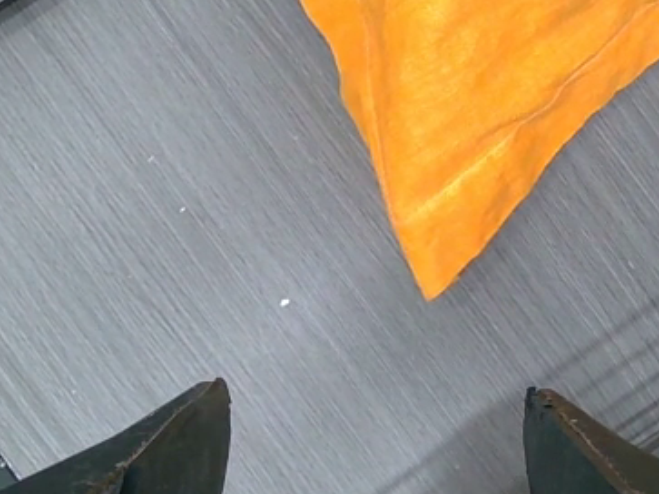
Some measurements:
The distance from the camera to point <24, 329> is seventeen inches.
Looking at point <88, 20> and point <402, 57>, what sits nearer the lens is point <402, 57>.
Point <39, 44> sits seventeen inches from the camera.
